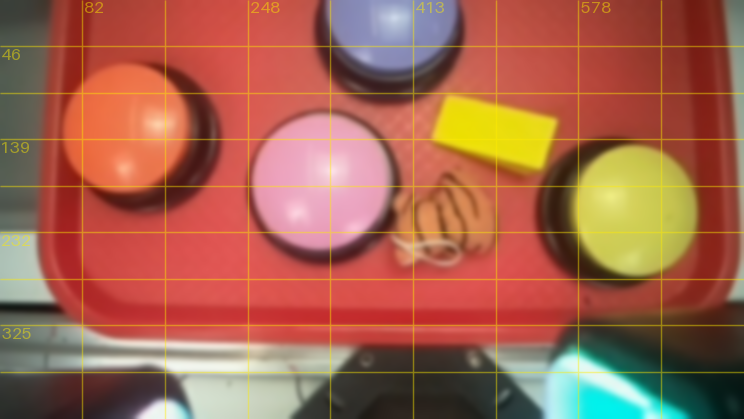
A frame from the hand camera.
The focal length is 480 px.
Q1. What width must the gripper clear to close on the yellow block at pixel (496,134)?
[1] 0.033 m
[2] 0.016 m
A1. [1]

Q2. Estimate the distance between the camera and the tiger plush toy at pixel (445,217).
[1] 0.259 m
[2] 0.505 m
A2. [1]

